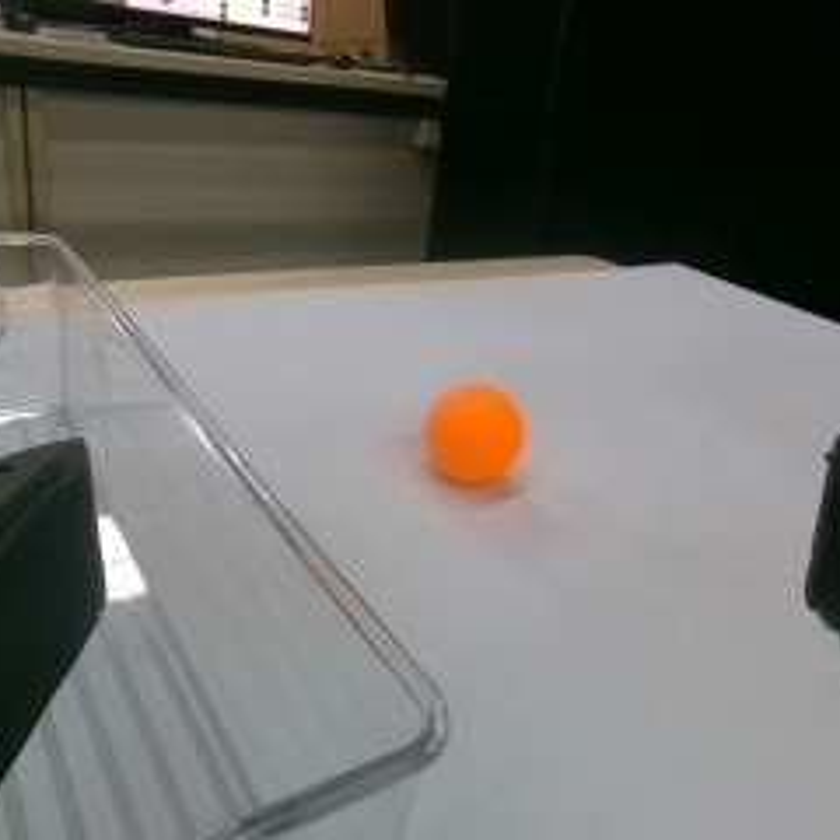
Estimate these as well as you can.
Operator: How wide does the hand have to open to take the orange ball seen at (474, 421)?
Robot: My estimate is 3.8 centimeters.
